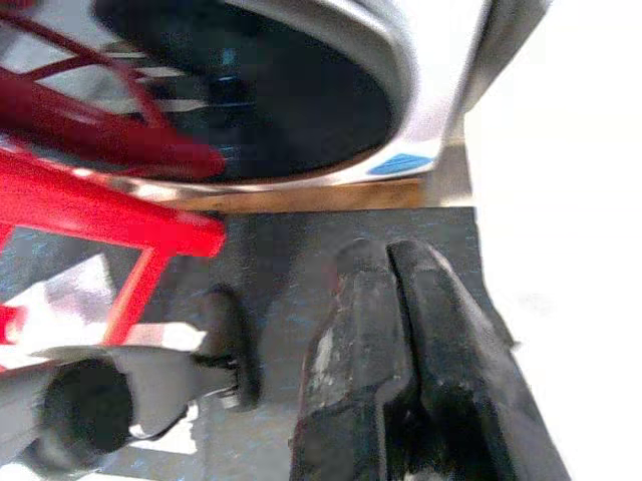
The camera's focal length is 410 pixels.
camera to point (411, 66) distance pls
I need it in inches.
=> 13.6 inches from the camera.
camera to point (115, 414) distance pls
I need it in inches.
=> 12.8 inches from the camera.
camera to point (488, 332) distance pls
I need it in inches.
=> 2.5 inches from the camera.
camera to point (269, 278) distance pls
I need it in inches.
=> 27.0 inches from the camera.
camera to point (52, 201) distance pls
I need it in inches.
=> 17.2 inches from the camera.
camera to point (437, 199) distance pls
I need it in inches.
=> 31.3 inches from the camera.
